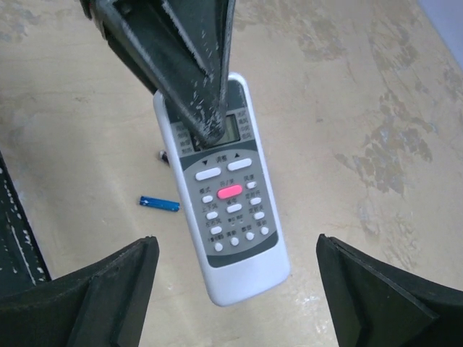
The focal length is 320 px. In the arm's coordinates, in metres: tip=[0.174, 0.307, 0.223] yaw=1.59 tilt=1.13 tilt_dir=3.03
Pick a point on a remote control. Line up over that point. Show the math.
Remote control: pixel (226, 194)
Spot straight below the gripper: (222, 240)
Error right in the image ~ -0.001 m
Error up in the image ~ 0.024 m
Image right, in the arm's axes = (cos(yaw), sin(yaw)) = (cos(1.59), sin(1.59)) = (-0.019, 1.000)
Image up, in the arm's axes = (-sin(yaw), cos(yaw)) = (-1.000, -0.019)
Move = error right * image right + error up * image up = -0.001 * (-0.019, 1.000) + 0.024 * (-1.000, -0.019) = (-0.024, -0.001) m
New position = tip + move = (0.174, 0.307) + (-0.024, -0.001) = (0.150, 0.306) m
Distance to move = sqrt((-0.024)**2 + (-0.001)**2) = 0.024 m
Lined up before moving (within 0.02 m)? 0.024 >= 0.02, so no
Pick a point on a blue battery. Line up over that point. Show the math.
Blue battery: pixel (166, 205)
Spot straight below the gripper: (222, 240)
Error right in the image ~ -0.026 m
Error up in the image ~ 0.053 m
Image right, in the arm's axes = (cos(yaw), sin(yaw)) = (cos(1.59), sin(1.59)) = (-0.019, 1.000)
Image up, in the arm's axes = (-sin(yaw), cos(yaw)) = (-1.000, -0.019)
Move = error right * image right + error up * image up = -0.026 * (-0.019, 1.000) + 0.053 * (-1.000, -0.019) = (-0.053, -0.027) m
New position = tip + move = (0.174, 0.307) + (-0.053, -0.027) = (0.121, 0.280) m
Distance to move = sqrt((-0.053)**2 + (-0.027)**2) = 0.059 m
Lined up before moving (within 0.02 m)? 0.059 >= 0.02, so no
